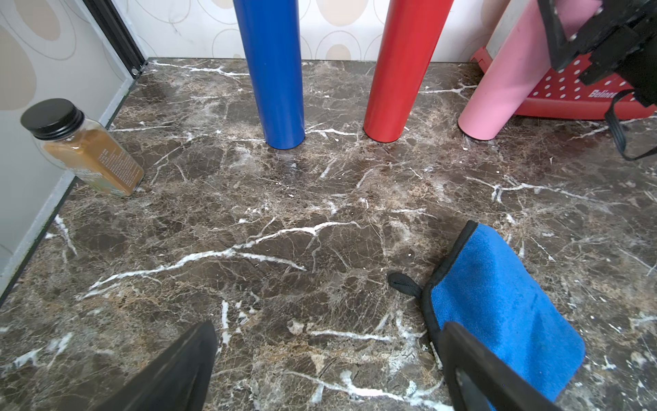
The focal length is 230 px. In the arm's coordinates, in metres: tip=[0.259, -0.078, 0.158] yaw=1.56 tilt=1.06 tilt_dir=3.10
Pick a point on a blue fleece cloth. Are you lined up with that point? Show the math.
Blue fleece cloth: pixel (489, 296)
Spot straight below the gripper: (317, 354)
Gap right in the image ≈ 0.152 m
Gap up in the image ≈ 0.040 m
Image right, in the arm's axes = (cos(yaw), sin(yaw)) = (cos(1.56), sin(1.56)) = (0.011, 1.000)
Image up, in the arm's axes = (-sin(yaw), cos(yaw)) = (-1.000, 0.011)
Move = gap right · image right + gap up · image up = 0.152 · (0.011, 1.000) + 0.040 · (-1.000, 0.011) = (-0.038, 0.152) m
Goal = tip + move = (0.259, -0.078) + (-0.038, 0.152) = (0.221, 0.074) m
Distance to move = √((-0.038)² + 0.152²) = 0.157 m
Lined up (within 0.02 m)? 0.157 ≥ 0.02, so no
